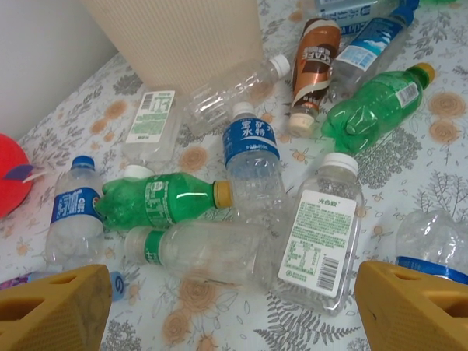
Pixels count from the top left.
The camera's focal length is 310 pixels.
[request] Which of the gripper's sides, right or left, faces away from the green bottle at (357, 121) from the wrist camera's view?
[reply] left
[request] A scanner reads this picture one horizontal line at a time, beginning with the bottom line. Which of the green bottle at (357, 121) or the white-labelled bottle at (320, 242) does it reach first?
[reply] the white-labelled bottle
